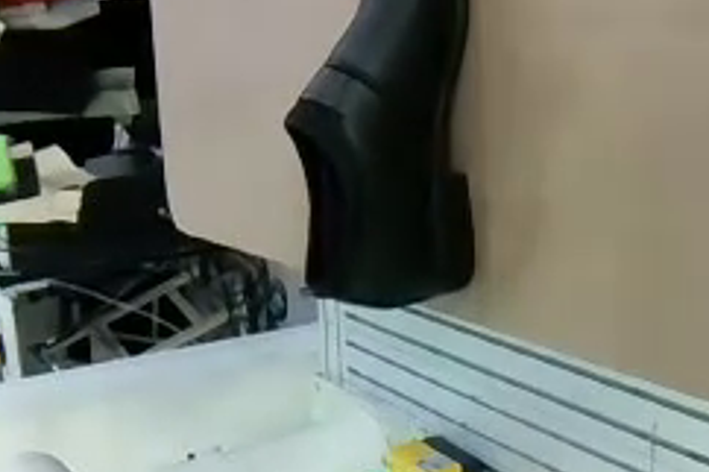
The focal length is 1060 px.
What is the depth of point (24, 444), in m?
1.91
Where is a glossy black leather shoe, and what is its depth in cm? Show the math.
Location: (394, 224)
Endpoints: (307, 82), (454, 79)
Apparent size = √((454 − 307)² + (82 − 79)²) = 147 px
Physical size ≈ 8.5 cm
Depth = focal length × physical size / apparent size = 1060 × 8.5 / 147 = 61.3 cm
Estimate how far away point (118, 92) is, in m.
1.83
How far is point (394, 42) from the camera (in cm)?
57.3
